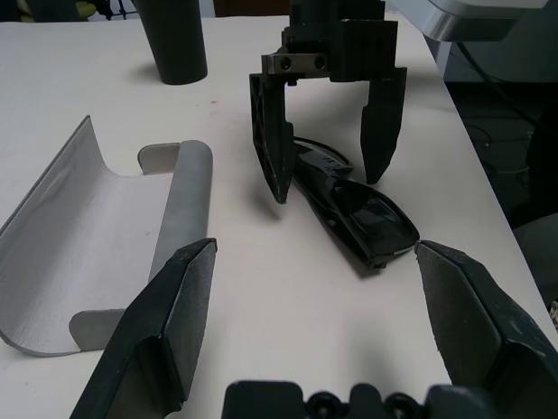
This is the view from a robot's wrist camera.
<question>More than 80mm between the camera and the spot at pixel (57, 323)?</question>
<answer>Yes.</answer>
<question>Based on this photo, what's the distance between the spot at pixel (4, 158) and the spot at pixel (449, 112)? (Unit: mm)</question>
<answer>411mm.</answer>
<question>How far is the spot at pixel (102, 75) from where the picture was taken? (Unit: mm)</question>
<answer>490mm.</answer>
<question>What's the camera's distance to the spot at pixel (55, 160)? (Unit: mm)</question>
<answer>210mm.</answer>
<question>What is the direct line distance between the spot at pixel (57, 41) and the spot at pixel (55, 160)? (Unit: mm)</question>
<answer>615mm.</answer>
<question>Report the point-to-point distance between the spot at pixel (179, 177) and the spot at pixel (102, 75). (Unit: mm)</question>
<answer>355mm.</answer>
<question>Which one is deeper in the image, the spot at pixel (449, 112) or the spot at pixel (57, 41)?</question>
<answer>The spot at pixel (57, 41).</answer>
